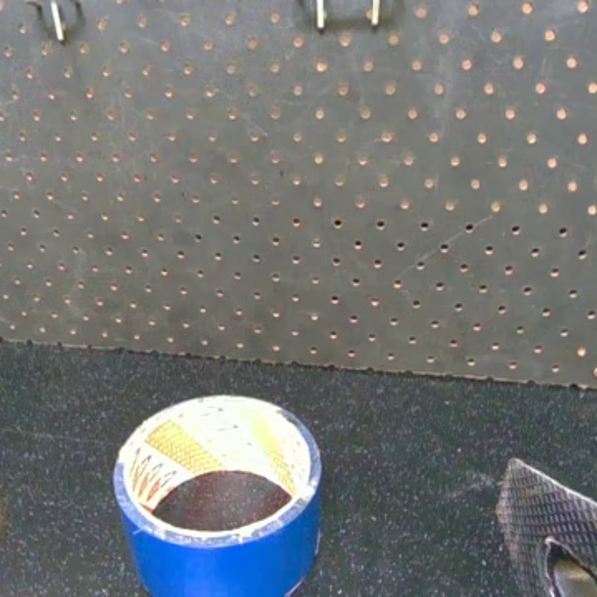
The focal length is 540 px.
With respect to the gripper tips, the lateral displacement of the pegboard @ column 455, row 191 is 4.5 inches to the right.
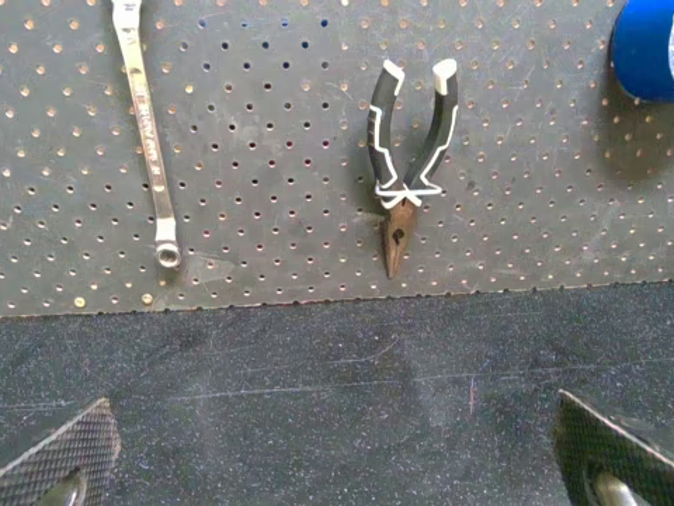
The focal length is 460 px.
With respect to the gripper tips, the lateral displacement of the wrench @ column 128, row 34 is 5.1 inches to the left.
